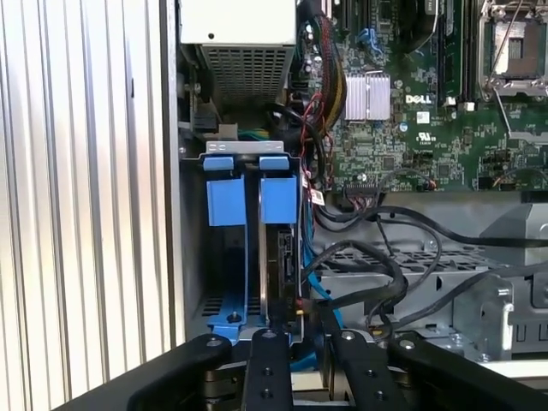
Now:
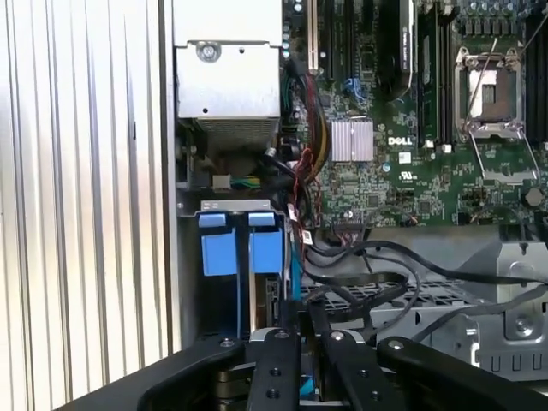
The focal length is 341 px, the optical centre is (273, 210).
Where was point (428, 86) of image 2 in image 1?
[451, 37]
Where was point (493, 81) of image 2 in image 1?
[521, 34]
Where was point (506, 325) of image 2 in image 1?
[533, 292]
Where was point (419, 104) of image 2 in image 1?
[440, 59]
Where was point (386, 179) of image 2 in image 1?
[403, 140]
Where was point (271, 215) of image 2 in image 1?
[285, 158]
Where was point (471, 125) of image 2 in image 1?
[495, 82]
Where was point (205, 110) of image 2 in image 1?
[210, 36]
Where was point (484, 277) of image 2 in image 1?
[510, 241]
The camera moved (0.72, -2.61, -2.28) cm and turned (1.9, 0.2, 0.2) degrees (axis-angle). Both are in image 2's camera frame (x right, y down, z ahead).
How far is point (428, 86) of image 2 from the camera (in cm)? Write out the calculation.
Same point in image 1: (451, 37)
Lens distortion: small
Without the rotation = (451, 37) rotated by (-1.9, -0.2, -0.2) degrees = (446, 51)
Shift in y = 51 - 86 = -35 px
Pixels from centre = 51 - 210 = -159 px
Depth = (focal length * move down - pixels from centre * move ahead) / shift = (341 * (-2.61) - (-159) * (-2.28)) / (-35) = (-890.01 - 362.52) / (-35) = -1252.53 / (-35) = 35.8 cm
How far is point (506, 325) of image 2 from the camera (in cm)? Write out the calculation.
Same point in image 1: (533, 292)
Lens distortion: small
Without the rotation = (533, 292) rotated by (-1.9, -0.2, -0.2) degrees = (534, 303)
Shift in x = 534 - 506 = 28 px
Pixels from centre = 534 - 273 = 261 px
Depth = (focal length * move right - pixels from centre * move ahead) / shift = (341 * 0.72 - 261 * (-2.28)) / 28 = (245.52 - (-595.08)) / 28 = 840.6 / 28 = 30.0 cm
